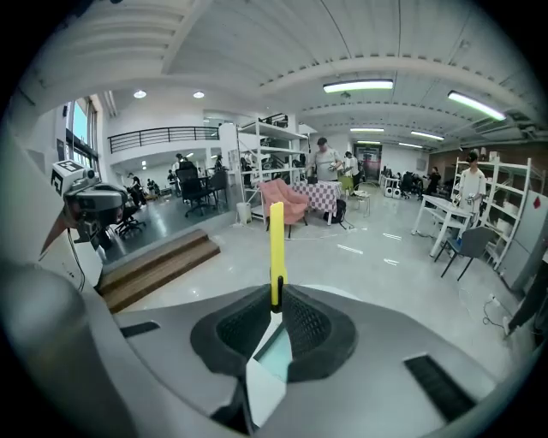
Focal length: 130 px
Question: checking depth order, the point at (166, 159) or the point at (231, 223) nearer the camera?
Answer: The point at (231, 223).

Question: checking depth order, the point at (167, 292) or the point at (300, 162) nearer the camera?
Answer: The point at (167, 292).

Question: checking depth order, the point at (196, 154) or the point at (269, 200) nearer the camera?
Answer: The point at (269, 200).

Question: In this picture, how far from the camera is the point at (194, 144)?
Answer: Approximately 24.0 feet.

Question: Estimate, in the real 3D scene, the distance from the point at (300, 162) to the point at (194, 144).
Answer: Approximately 26.6 feet.

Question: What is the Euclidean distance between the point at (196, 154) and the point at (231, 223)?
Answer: Approximately 29.9 feet.

